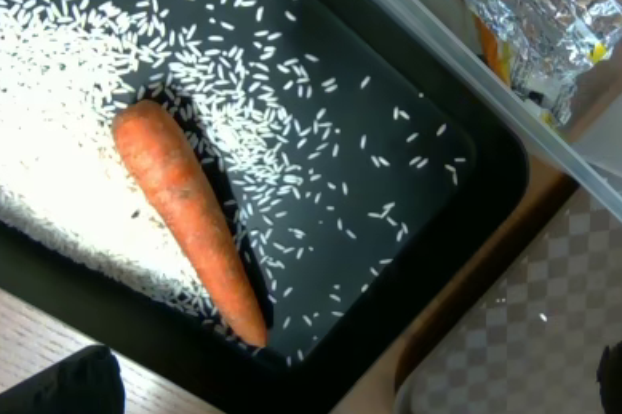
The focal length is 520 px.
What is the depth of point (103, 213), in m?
0.248
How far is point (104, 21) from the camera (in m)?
0.225
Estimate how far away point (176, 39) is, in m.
0.232
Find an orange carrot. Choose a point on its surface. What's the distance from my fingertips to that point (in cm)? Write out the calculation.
Where the fingertips would meet: at (351, 372), depth ≈ 9.5 cm
Orange carrot: at (152, 146), depth ≈ 21.8 cm
Forward = object depth − fingertip depth = 21.8 − 9.5 = 12.3 cm
Right of the fingertips ≈ -8.5 cm
Down from the fingertips ≈ -5.2 cm
Total distance = √(forward² + right² + down²) = √(12.3² + (-8.5)² + (-5.2)²) = 15.8 cm
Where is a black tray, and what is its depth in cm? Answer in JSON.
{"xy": [280, 397], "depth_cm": 28.3}
